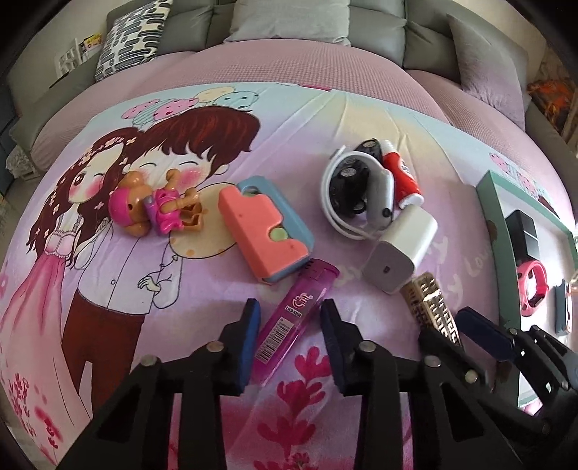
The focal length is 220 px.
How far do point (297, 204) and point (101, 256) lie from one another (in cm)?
16.5

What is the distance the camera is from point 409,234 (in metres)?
0.109

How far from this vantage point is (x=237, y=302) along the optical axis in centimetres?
12.6

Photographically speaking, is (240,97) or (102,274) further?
(240,97)

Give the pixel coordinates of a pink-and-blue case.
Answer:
(265, 231)

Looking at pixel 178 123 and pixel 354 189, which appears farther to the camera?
pixel 178 123

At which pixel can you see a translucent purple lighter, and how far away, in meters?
(294,318), 0.115 meters

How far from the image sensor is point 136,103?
0.818 ft

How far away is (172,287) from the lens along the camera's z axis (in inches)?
5.03

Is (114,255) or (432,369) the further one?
(114,255)

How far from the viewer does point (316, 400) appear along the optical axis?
0.101m

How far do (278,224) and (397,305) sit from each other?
0.092 metres

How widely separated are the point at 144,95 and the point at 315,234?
0.437 m

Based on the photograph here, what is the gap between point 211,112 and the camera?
21.1 cm

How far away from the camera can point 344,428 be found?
93 mm

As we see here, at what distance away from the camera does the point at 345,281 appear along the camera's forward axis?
0.135 meters

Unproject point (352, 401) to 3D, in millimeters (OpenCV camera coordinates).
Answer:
(37, 86, 101)

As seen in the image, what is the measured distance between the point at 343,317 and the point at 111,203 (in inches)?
6.98

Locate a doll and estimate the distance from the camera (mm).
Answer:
(155, 206), 124 mm

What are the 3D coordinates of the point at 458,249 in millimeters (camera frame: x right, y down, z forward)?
(143, 0, 146)
